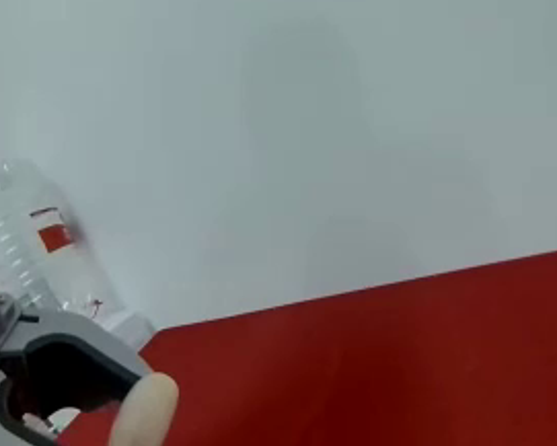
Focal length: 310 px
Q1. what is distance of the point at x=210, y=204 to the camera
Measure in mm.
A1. ~622 mm.

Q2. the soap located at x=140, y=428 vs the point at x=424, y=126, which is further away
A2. The point at x=424, y=126.

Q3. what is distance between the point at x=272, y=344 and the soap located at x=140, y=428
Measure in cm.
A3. ~38.6 cm.

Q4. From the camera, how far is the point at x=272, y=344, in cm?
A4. ~49.1 cm.

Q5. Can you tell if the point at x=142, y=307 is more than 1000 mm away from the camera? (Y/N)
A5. N.

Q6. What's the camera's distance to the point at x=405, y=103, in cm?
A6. ~47.3 cm.

